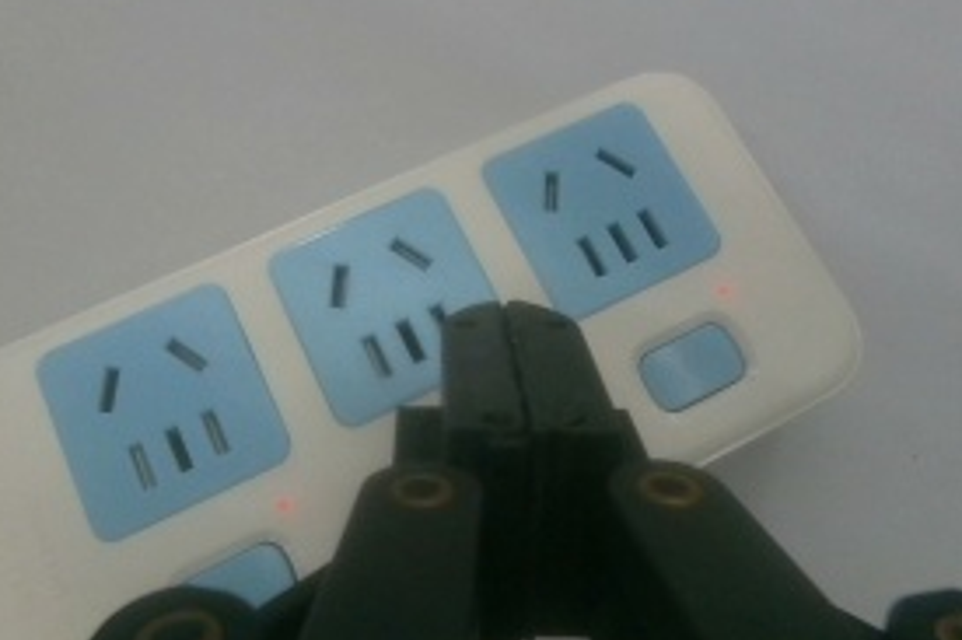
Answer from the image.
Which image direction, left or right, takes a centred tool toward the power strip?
left
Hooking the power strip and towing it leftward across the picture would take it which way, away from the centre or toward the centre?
away from the centre
